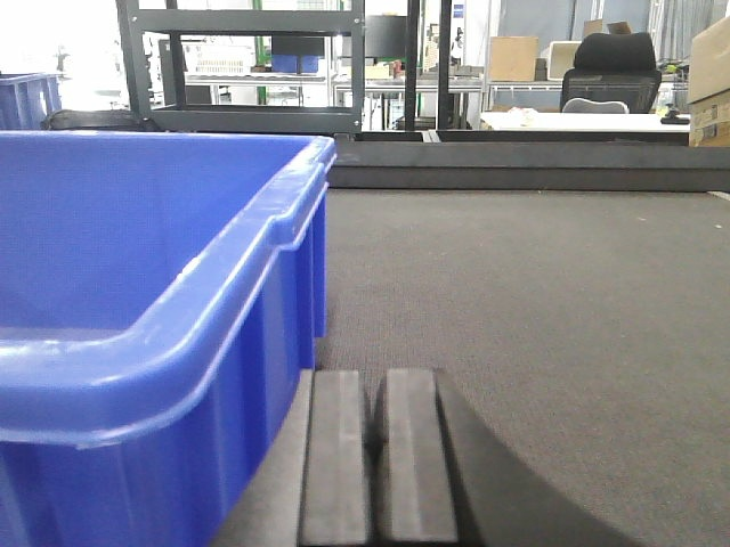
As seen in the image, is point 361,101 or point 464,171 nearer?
point 464,171

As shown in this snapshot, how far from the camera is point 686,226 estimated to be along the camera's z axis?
0.78 metres

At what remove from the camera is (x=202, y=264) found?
182 millimetres

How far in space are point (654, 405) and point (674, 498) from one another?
0.09 m

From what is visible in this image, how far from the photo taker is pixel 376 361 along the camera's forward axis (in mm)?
447

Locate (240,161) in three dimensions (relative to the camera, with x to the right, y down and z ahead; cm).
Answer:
(-9.5, -7.1, 43.2)

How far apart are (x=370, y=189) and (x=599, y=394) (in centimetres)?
66.7

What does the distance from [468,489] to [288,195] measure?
21.0 centimetres

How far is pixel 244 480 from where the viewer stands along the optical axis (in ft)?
0.65

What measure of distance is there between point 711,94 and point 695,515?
3.405 feet

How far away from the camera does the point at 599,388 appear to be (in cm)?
41.0

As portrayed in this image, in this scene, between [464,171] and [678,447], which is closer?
[678,447]

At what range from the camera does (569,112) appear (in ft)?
9.23

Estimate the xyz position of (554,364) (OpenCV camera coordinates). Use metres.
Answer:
(0.149, 0.086, 0.441)

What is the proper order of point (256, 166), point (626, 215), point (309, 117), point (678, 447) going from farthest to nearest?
point (309, 117), point (626, 215), point (256, 166), point (678, 447)

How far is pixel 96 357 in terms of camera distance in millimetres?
132

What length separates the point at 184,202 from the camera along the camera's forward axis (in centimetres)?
44.2

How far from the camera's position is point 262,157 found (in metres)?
0.43

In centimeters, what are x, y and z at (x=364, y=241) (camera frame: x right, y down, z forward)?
(0.1, -1.7, 73.9)

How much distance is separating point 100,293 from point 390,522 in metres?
0.45

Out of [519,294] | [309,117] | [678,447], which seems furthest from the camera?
[309,117]

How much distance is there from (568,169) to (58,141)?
32.35 inches

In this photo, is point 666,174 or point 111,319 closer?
point 111,319
